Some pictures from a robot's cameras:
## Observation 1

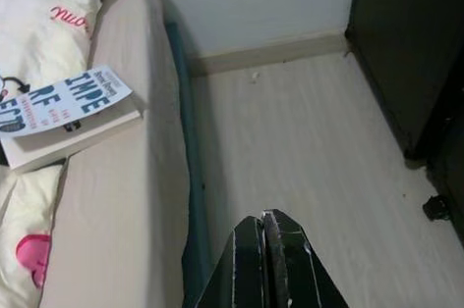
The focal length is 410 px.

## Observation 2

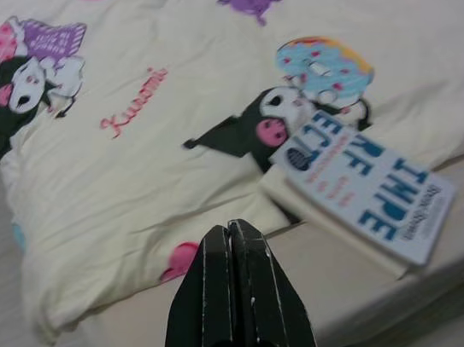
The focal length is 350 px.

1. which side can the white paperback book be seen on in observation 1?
left
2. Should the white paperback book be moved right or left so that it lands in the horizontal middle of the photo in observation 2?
left
